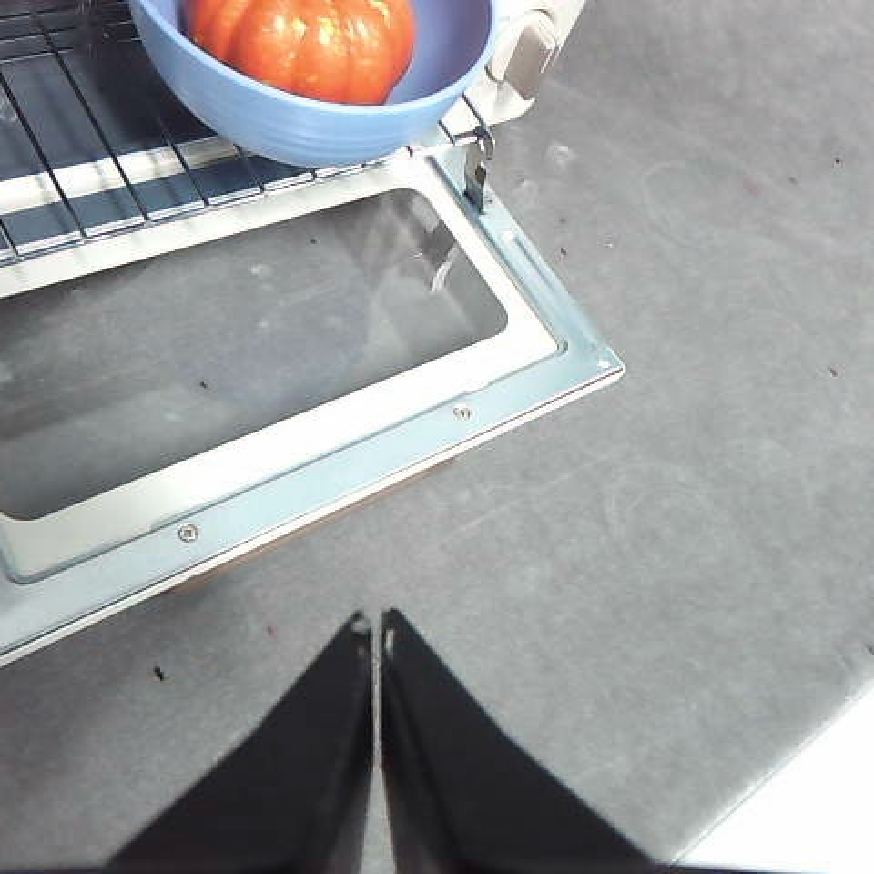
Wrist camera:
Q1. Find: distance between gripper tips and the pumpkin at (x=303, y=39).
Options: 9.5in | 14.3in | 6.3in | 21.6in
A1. 9.5in

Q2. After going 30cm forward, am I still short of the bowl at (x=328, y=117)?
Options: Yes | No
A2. No

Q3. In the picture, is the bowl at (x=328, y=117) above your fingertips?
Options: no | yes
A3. yes

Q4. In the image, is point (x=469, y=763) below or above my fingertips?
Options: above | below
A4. below

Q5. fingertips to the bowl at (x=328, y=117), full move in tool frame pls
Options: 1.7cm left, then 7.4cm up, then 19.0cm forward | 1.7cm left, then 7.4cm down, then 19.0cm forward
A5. 1.7cm left, then 7.4cm up, then 19.0cm forward

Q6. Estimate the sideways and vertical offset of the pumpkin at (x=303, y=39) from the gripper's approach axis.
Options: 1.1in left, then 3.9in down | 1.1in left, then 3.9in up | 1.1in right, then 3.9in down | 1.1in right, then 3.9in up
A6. 1.1in left, then 3.9in up

